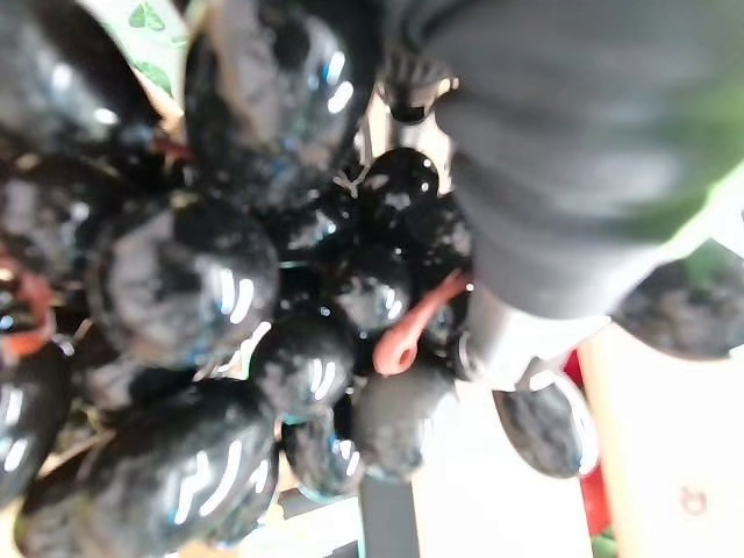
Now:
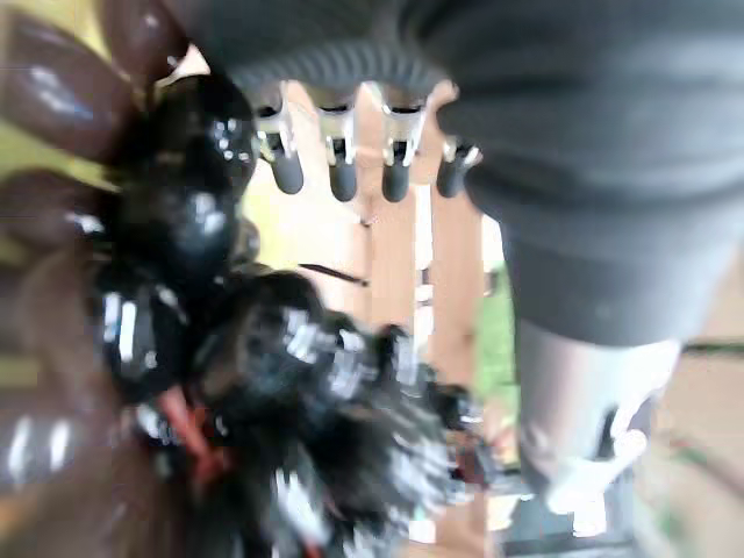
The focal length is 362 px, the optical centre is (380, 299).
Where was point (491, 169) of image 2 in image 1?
on the gripper
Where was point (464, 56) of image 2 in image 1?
on the gripper
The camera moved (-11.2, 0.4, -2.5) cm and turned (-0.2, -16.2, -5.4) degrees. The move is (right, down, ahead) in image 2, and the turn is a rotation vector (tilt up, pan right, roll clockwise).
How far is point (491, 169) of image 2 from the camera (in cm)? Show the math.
In image 1: it moves with the camera, so can't triangulate
Estimated depth ≈ 6.2 cm
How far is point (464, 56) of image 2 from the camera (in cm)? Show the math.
In image 1: it moves with the camera, so can't triangulate
Estimated depth ≈ 5.0 cm
